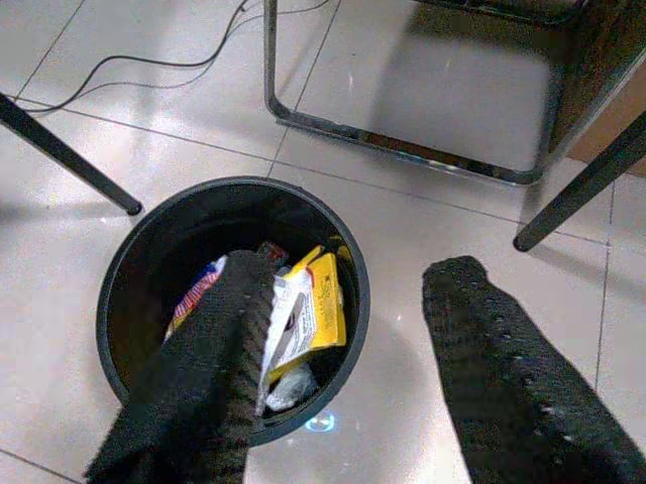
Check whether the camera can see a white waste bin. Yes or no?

No.

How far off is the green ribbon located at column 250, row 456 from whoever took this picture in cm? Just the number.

Not in view.

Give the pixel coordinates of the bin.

column 149, row 233

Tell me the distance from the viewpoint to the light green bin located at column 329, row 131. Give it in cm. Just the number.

No light green bin visible.

